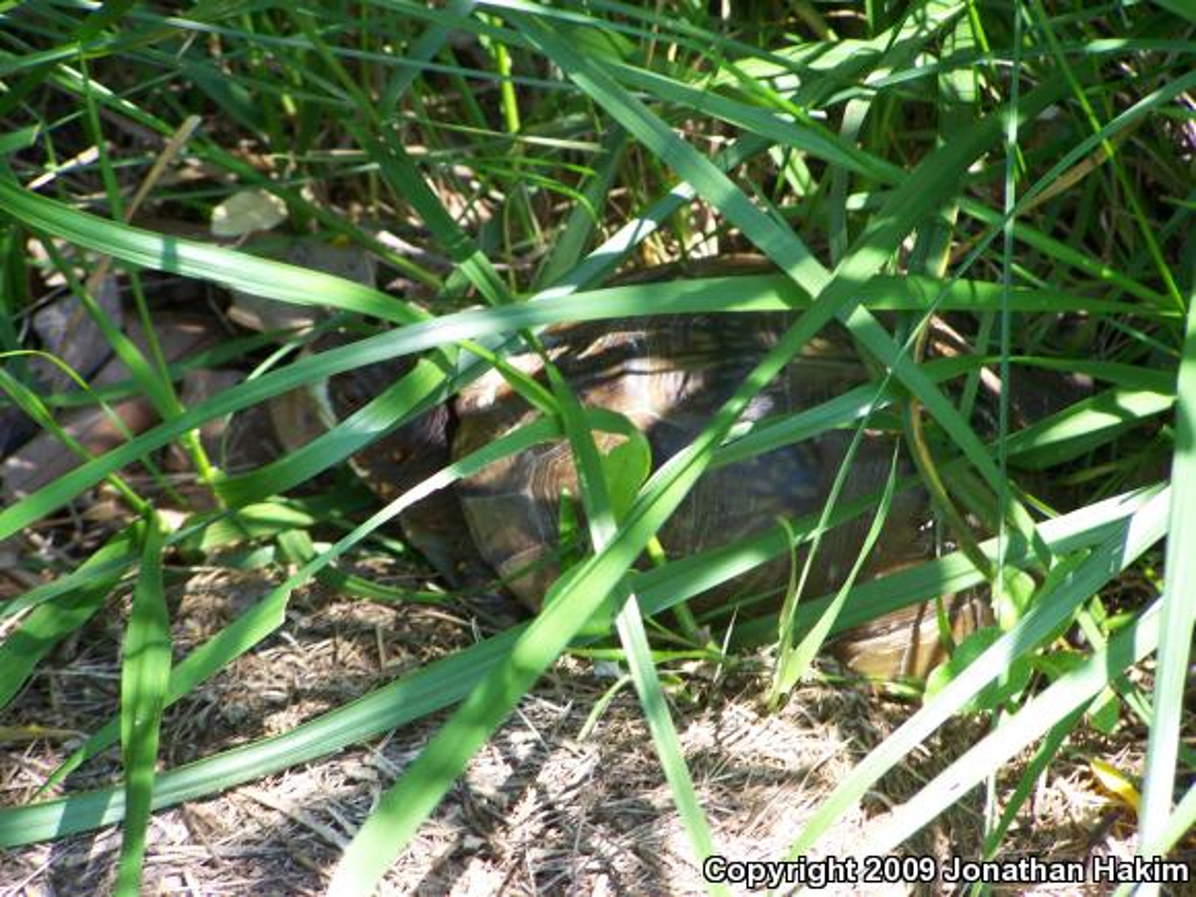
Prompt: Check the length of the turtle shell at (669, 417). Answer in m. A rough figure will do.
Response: 0.15 meters

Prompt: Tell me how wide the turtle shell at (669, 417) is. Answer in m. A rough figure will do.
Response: 0.09 meters

